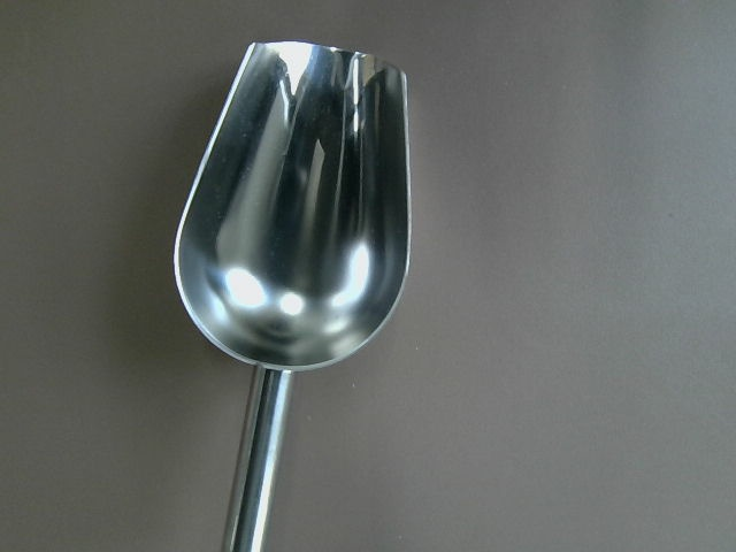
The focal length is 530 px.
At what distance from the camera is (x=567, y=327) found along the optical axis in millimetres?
263

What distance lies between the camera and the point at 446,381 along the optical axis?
26.7cm

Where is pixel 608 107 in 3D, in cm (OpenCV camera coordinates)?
(11.3, -7.9, 25.2)

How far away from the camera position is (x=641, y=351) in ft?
0.865

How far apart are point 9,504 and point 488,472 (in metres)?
0.252

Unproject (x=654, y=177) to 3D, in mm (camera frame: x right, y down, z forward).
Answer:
(137, -46, 255)

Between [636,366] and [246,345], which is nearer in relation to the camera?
[246,345]

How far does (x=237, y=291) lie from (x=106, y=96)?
118mm

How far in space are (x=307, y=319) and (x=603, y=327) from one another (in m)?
0.145

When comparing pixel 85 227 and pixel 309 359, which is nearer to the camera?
pixel 309 359

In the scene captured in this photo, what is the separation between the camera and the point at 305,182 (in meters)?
0.237

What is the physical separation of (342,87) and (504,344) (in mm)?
145

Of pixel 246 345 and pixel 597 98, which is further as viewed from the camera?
pixel 597 98

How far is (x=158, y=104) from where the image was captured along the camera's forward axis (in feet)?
0.840

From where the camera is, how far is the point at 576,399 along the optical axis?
0.267 m

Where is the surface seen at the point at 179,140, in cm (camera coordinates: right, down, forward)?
(-9.2, -6.5, 25.7)

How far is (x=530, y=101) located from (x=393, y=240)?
96 mm

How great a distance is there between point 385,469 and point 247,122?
18.2 cm

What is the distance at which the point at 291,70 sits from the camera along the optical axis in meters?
0.234

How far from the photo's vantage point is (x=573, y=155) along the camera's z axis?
25.4 centimetres

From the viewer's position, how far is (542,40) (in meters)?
0.249
